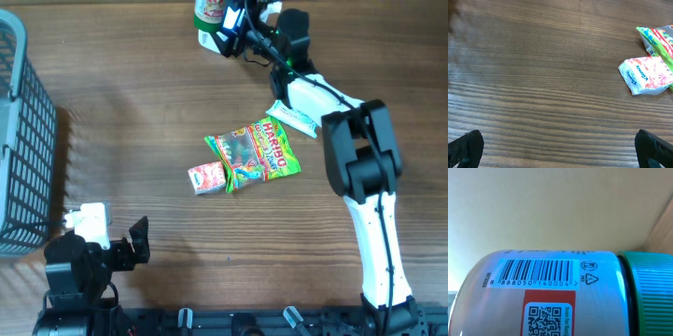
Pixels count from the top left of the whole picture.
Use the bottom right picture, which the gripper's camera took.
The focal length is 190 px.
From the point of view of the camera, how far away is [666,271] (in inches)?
2.73

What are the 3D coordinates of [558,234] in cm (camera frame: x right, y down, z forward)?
(-0.4, -3.7, 40.0)

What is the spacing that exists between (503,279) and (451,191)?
0.17m

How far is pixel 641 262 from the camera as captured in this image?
0.07 meters

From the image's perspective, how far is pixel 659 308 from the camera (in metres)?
0.06

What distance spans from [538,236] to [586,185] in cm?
16.8

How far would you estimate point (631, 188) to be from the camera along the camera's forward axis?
0.28 metres

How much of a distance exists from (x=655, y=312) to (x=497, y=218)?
0.26m

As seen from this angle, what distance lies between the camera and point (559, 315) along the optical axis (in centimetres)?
6.1

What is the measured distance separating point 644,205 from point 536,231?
0.702ft

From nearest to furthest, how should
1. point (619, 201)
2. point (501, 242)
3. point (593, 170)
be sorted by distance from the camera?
point (593, 170) < point (619, 201) < point (501, 242)

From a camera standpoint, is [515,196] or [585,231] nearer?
[515,196]

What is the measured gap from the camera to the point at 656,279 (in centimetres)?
6.7

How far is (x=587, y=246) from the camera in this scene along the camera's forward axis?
0.55 metres

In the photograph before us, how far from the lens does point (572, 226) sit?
38.0cm

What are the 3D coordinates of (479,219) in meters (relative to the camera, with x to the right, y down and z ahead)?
(-0.109, -0.044, 0.270)

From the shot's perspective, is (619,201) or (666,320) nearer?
(666,320)
